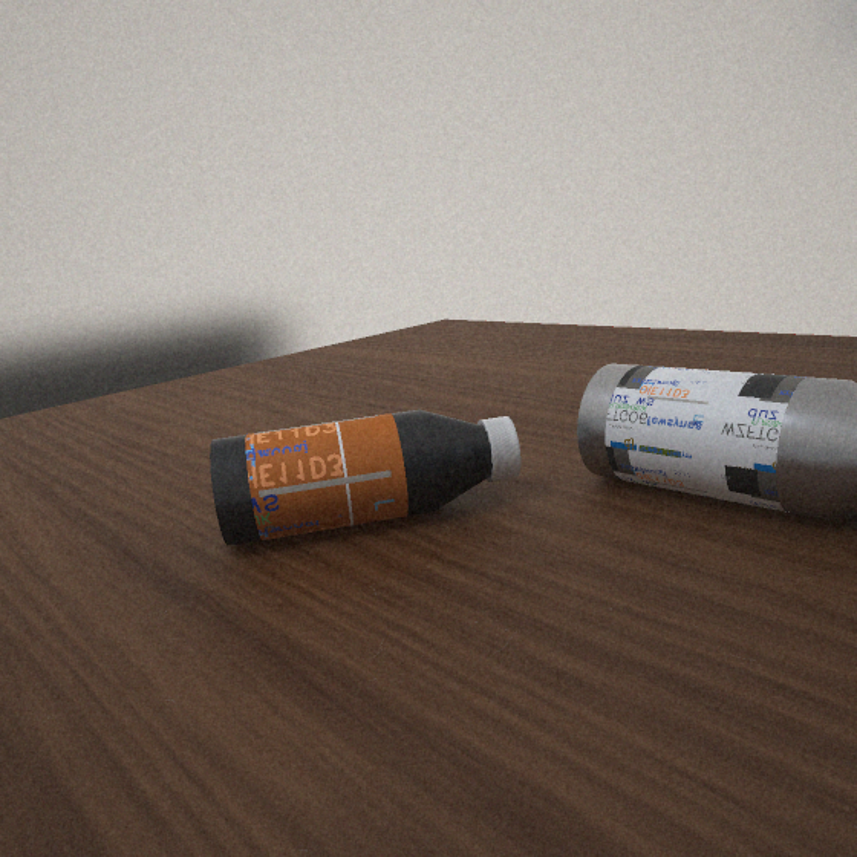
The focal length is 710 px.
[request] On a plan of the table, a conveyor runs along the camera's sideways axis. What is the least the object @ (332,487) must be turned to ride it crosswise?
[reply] 81°
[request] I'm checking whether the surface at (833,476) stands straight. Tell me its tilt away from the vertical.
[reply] 4°
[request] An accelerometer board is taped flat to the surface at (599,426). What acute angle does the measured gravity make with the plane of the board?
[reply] 12°
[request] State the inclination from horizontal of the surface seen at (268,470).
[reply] 57°
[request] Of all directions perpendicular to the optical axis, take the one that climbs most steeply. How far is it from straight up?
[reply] 16°
